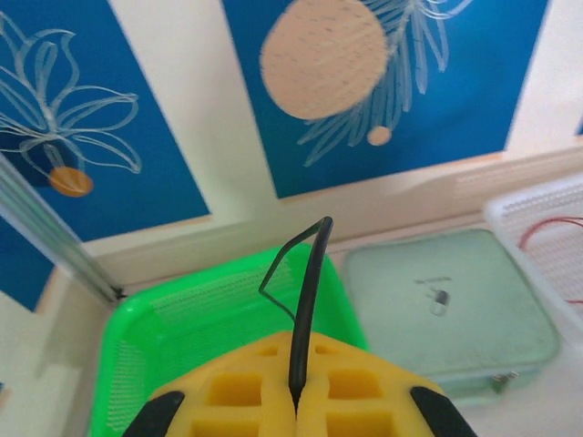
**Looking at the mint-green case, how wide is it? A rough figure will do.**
Roughly 24 cm.

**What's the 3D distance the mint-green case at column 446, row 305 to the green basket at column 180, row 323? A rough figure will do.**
Roughly 44 cm.

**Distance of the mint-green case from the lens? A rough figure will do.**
Roughly 50 cm.

